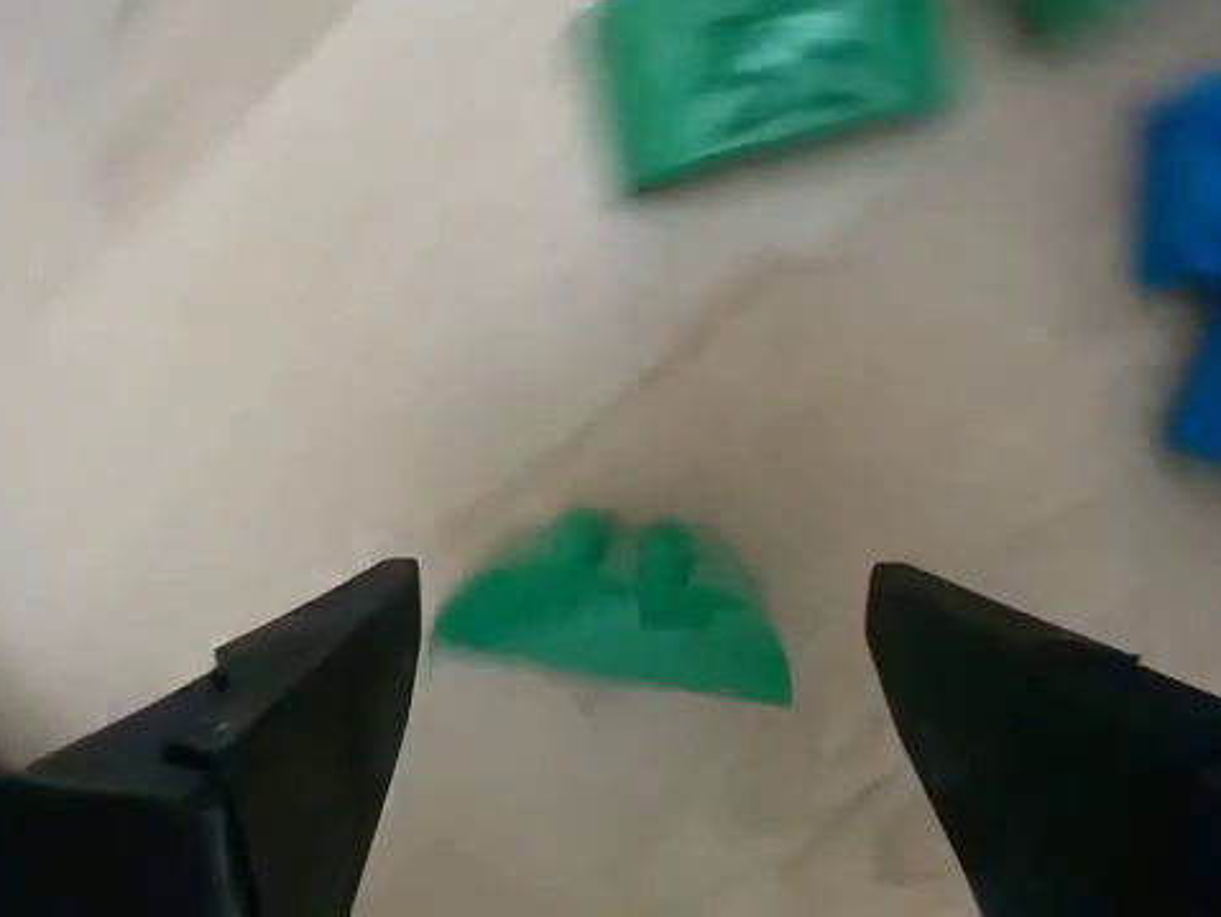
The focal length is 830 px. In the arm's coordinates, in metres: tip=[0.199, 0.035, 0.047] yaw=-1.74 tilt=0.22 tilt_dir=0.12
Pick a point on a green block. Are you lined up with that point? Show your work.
Green block: at (621, 611)
Spot straight below the gripper: (633, 511)
Error right in the picture ≈ -0.002 m
Error up in the picture ≈ -0.013 m
Picture right, in the arm's axes = (cos(yaw), sin(yaw)) = (cos(-1.74), sin(-1.74)) = (-0.168, -0.986)
Picture up, in the arm's axes = (-sin(yaw), cos(yaw)) = (0.986, -0.168)
Move = error right × picture right + error up × picture up = -0.002 × (-0.168, -0.986) + (-0.013) × (0.986, -0.168) = (-0.012, 0.004) m
New position = tip + move = (0.199, 0.035) + (-0.012, 0.004) = (0.187, 0.039) m
Distance to move = √((-0.012)² + 0.004²) = 0.013 m
Lined up (within 0.02 m)? 0.013 < 0.02, so yes
